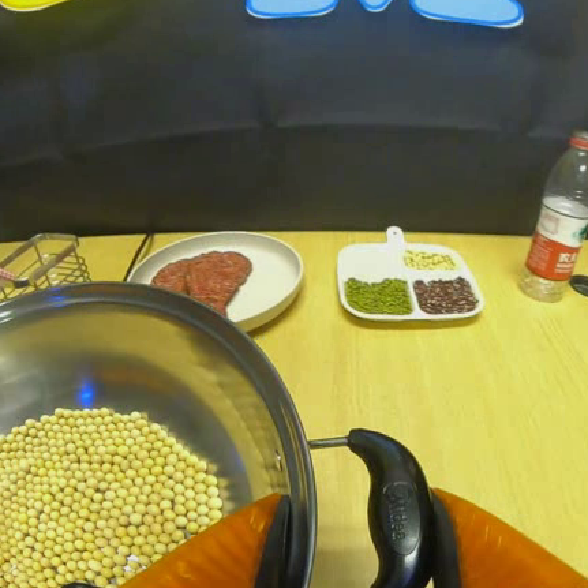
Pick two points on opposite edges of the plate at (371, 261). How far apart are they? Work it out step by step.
Real span: about 16.3 cm
Opposite edges: (337, 274), (472, 274)
Apparent span = 472 - 337 = 135 px
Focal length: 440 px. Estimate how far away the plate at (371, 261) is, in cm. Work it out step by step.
Depth = focal length * real span / apparent span = 440 * 16.3 / 135 = 53.1 cm
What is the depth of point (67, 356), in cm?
22.8
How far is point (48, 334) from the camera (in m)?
0.223
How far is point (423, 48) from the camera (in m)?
0.447
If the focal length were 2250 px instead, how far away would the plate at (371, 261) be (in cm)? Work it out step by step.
Depth = focal length * real span / apparent span = 2250 * 16.3 / 135 = 271.7 cm
